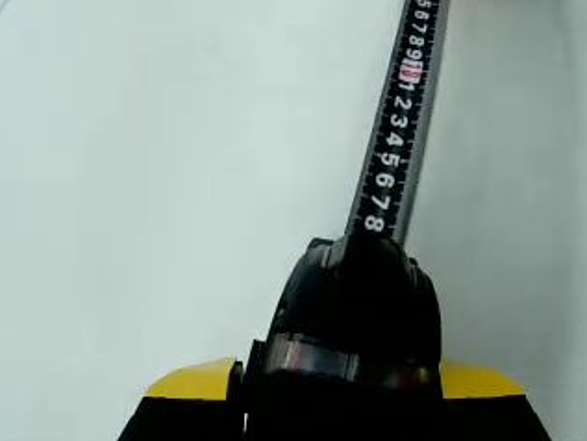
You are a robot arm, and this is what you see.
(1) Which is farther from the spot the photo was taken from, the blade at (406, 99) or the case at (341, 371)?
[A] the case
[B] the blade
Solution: B
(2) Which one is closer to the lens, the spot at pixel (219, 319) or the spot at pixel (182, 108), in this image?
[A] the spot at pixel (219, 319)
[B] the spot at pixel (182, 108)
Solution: A
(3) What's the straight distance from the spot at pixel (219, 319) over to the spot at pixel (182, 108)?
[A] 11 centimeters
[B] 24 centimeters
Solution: A
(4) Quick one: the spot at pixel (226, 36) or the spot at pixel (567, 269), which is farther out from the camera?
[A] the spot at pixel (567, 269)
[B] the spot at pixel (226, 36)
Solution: B
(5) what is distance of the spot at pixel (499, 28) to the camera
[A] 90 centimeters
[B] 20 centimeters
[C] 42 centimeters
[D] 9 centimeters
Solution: B
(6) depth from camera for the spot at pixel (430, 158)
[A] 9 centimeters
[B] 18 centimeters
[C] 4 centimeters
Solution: B
